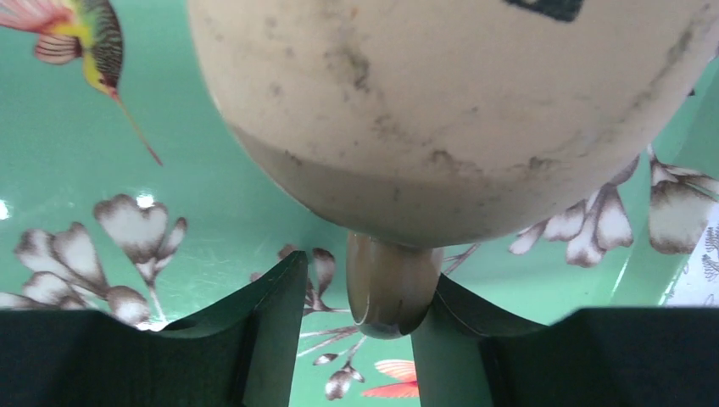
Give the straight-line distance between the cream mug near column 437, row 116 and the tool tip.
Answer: About 10.3 centimetres
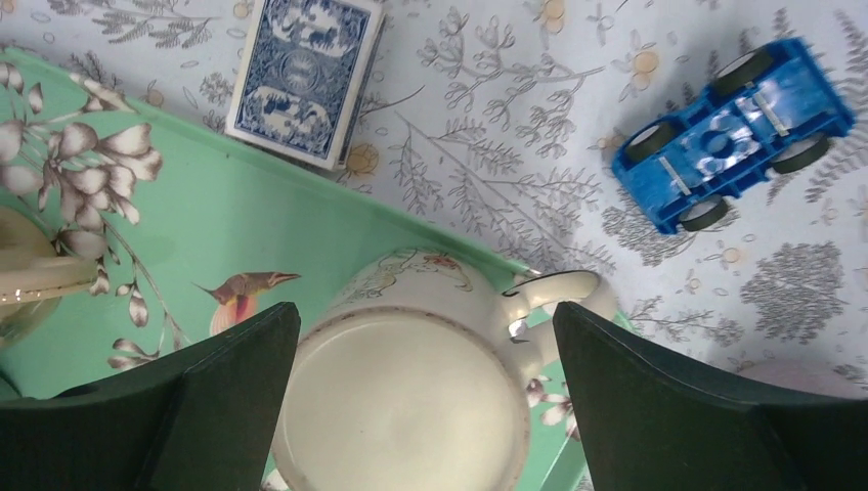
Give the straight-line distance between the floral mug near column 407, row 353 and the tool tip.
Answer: About 2.3 centimetres
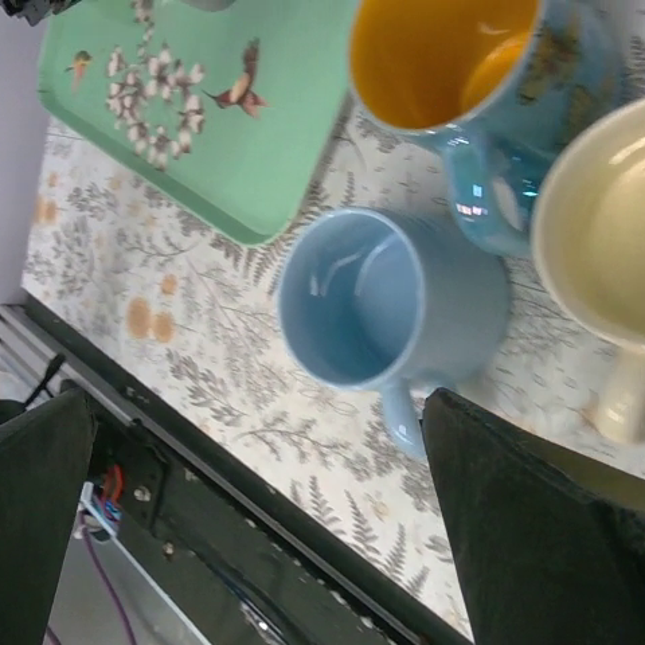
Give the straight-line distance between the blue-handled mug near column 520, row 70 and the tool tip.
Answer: About 15.1 centimetres
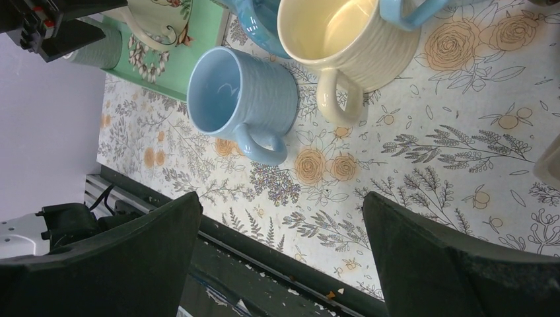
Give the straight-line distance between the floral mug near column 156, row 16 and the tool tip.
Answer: About 42.5 centimetres
